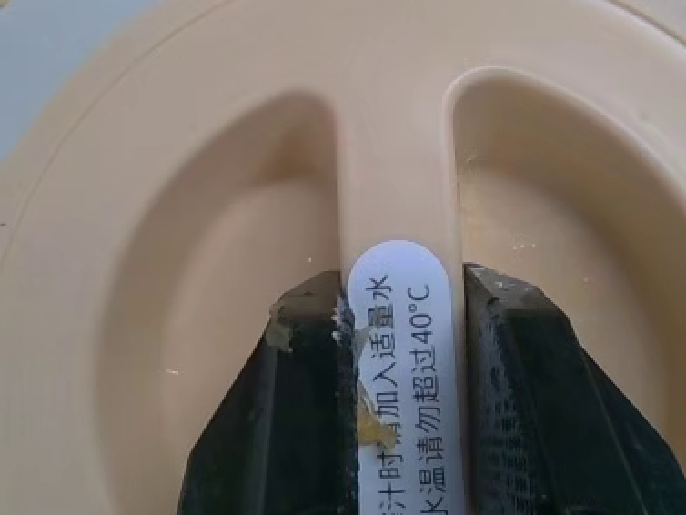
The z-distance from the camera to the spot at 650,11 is 0.104 metres.
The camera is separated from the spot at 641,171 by 0.102 metres.
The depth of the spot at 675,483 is 0.064 metres.
